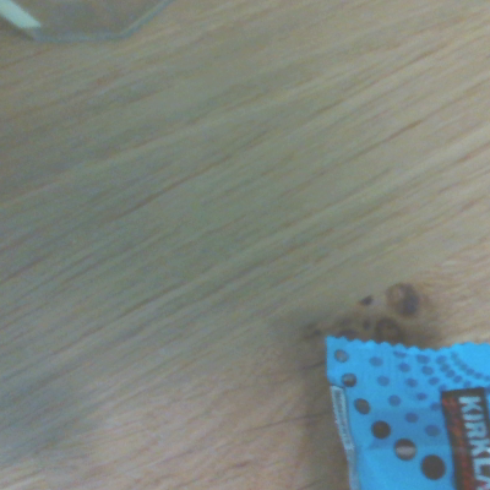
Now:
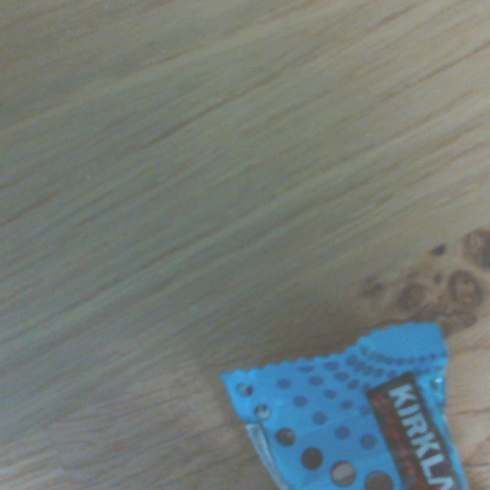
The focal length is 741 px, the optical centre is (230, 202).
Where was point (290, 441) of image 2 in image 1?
moved
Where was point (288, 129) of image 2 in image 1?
[240, 200]
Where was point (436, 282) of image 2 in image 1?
[365, 327]
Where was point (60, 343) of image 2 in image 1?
[50, 382]
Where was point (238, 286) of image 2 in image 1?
[199, 331]
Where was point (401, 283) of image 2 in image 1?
[335, 328]
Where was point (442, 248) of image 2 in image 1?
[370, 298]
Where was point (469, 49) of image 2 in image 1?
[387, 135]
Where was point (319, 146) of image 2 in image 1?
[266, 214]
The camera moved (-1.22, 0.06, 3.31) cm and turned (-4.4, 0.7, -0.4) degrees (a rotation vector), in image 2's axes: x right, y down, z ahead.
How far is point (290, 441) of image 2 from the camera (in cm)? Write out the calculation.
Match in image 1: it moved, so can't triangulate
Depth by eye ~ 13.1 cm
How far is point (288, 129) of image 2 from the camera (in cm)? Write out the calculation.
Match in image 1: (240, 200)
Lens distortion: small
Corrected for the turn = (240, 200) rotated by (4.4, -0.7, 0.4) degrees = (231, 143)
Shift in x = 231 - 288 = -57 px
Pixels from centre = 231 - 230 = 1 px
Depth = (focal length * move right - pixels from centre * move ahead) / shift = (741 * (-1.22) - 1 * 3.31) / (-57) = (-904.02 - 3.31) / (-57) = -907.33 / (-57) = 15.9 cm
